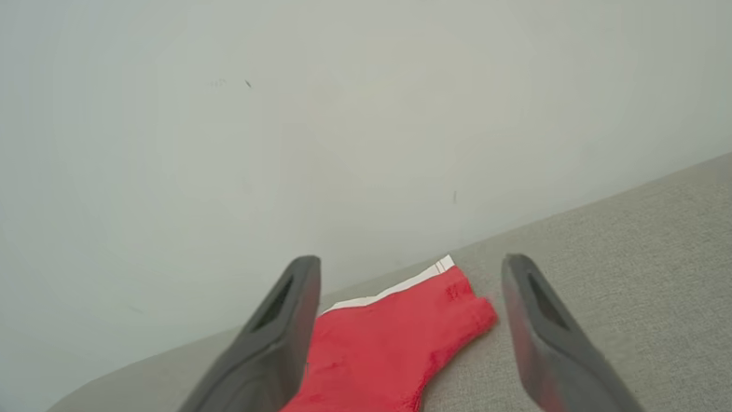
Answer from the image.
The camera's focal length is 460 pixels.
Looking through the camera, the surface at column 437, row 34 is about 52.6 centimetres away.
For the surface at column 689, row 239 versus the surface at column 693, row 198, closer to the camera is the surface at column 689, row 239.
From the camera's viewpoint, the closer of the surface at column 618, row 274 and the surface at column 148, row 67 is the surface at column 618, row 274.
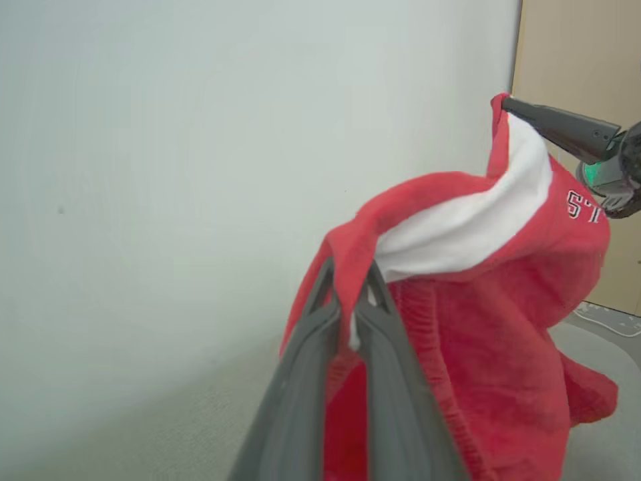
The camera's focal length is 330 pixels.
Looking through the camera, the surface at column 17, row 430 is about 44.7 centimetres away.
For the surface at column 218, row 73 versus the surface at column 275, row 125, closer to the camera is the surface at column 218, row 73.
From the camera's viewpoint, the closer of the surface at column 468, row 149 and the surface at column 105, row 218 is the surface at column 105, row 218.
